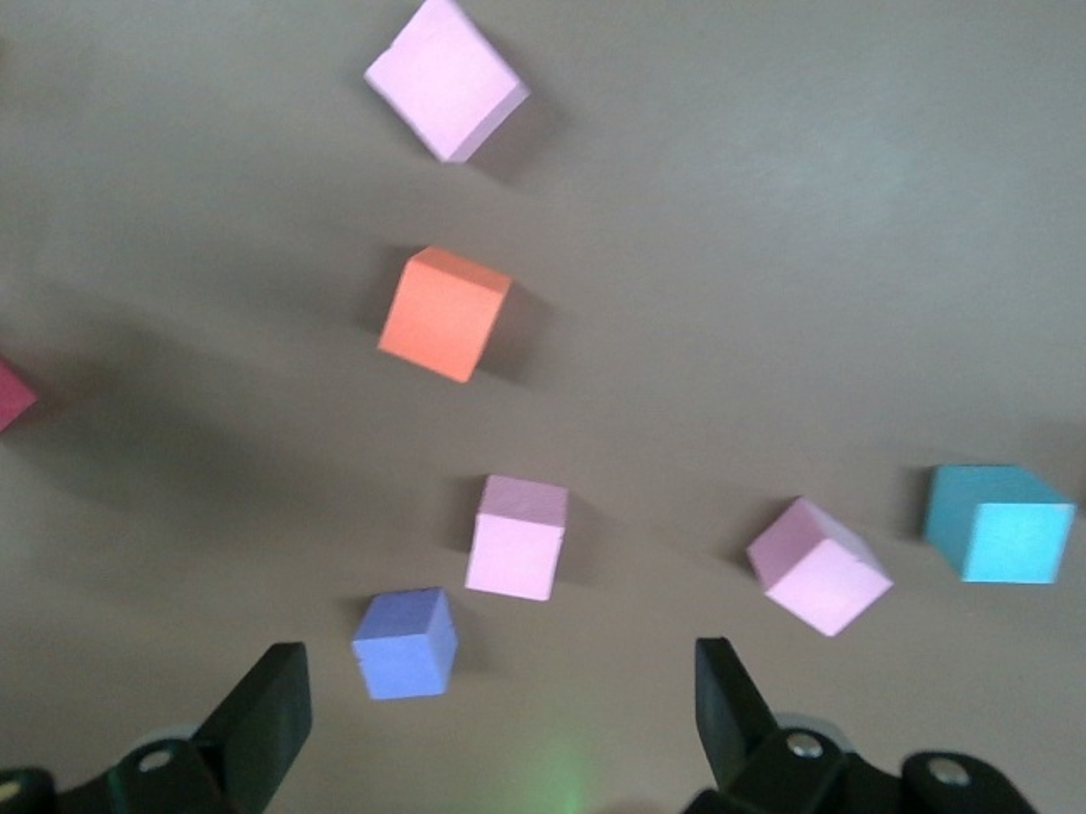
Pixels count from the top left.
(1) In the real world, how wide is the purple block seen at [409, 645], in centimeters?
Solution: About 8.5 cm, judging by the image.
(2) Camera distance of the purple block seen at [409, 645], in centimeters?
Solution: Its depth is about 48.8 cm.
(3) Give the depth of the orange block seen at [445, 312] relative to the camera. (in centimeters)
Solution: I'd say 40.0 cm.
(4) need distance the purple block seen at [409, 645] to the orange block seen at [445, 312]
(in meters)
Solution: Somewhere around 0.254 m.
